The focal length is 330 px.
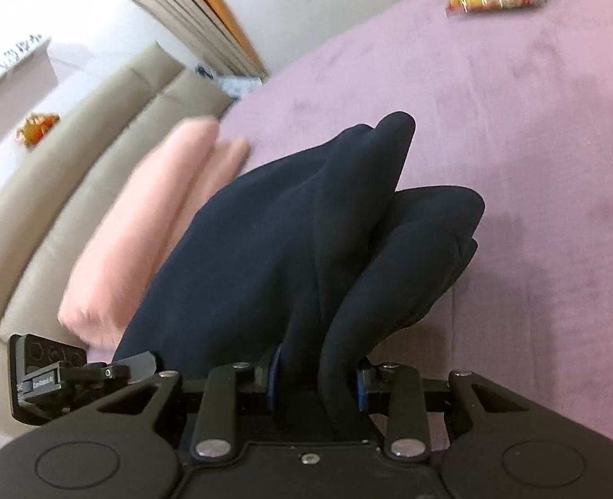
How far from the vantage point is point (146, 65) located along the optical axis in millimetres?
1393

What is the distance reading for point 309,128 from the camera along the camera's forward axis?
728 mm

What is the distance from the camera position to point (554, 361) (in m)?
0.18

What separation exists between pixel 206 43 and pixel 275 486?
2.36 meters

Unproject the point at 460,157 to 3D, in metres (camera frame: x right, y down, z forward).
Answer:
(0.189, -0.116, 0.369)

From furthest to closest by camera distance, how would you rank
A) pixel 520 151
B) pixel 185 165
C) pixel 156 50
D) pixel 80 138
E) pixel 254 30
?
pixel 254 30
pixel 156 50
pixel 80 138
pixel 185 165
pixel 520 151

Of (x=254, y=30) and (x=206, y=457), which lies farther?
(x=254, y=30)

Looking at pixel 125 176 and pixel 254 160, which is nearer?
pixel 254 160

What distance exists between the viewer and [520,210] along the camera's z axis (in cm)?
27.4

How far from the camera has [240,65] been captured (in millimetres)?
1985

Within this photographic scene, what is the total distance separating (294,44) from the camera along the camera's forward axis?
6.132 feet

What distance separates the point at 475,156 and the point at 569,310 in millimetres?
225

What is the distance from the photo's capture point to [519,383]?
0.19 meters

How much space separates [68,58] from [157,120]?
743mm

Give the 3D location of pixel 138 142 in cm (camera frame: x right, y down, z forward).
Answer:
(-74.2, -48.5, 128.7)

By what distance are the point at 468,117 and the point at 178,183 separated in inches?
25.11

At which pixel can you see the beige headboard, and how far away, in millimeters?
(63, 146), 1042 millimeters

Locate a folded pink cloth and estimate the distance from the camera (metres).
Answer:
(148, 236), 0.668 metres

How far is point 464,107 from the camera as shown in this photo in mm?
422
